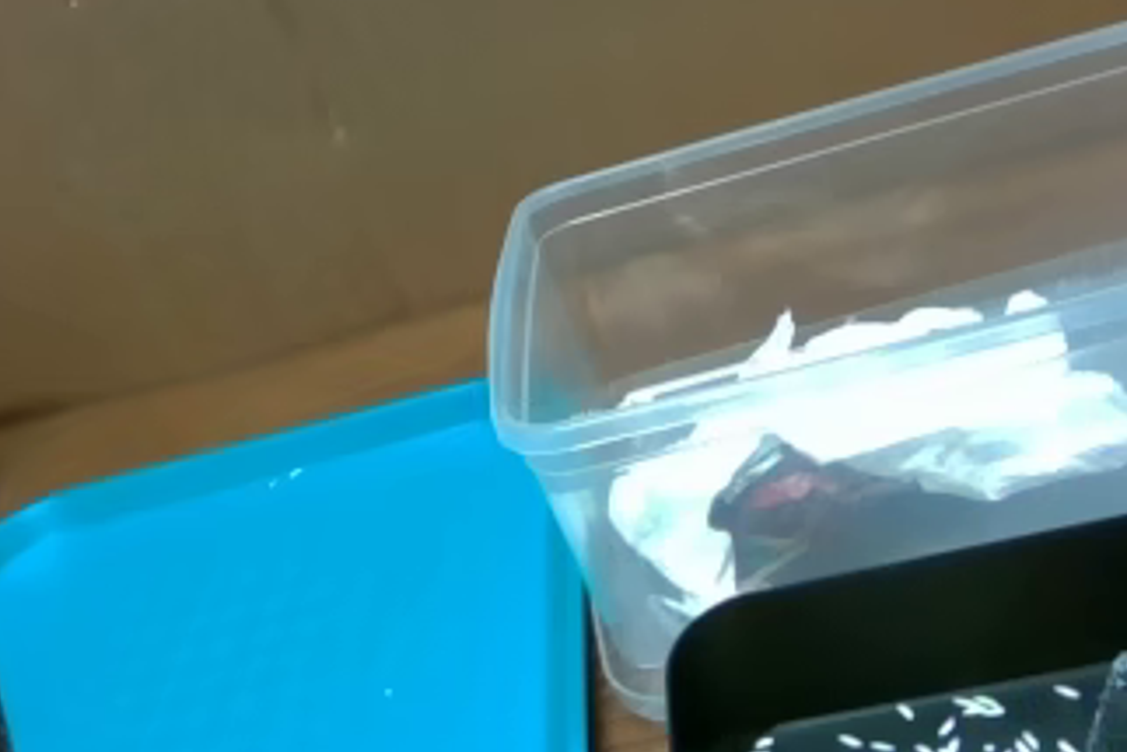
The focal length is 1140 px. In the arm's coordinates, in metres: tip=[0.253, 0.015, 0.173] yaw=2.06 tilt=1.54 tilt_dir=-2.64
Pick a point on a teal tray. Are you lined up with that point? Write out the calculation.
Teal tray: pixel (278, 652)
Where the gripper would land if lowered straight down: below the image
Gap right in the image: about -0.164 m
Gap up in the image: about 0.246 m
Image right, in the arm's axes = (cos(yaw), sin(yaw)) = (cos(2.06), sin(2.06)) = (-0.470, 0.883)
Image up, in the arm's axes = (-sin(yaw), cos(yaw)) = (-0.883, -0.470)
Move = gap right * image right + gap up * image up = -0.164 * (-0.470, 0.883) + 0.246 * (-0.883, -0.470) = (-0.140, -0.260) m
Target = tip + move = (0.253, 0.015) + (-0.140, -0.260) = (0.113, -0.245) m
Distance to move = sqrt((-0.140)^2 + (-0.260)^2) = 0.295 m
Lined up (within 0.02 m)? 0.295 >= 0.02, so no
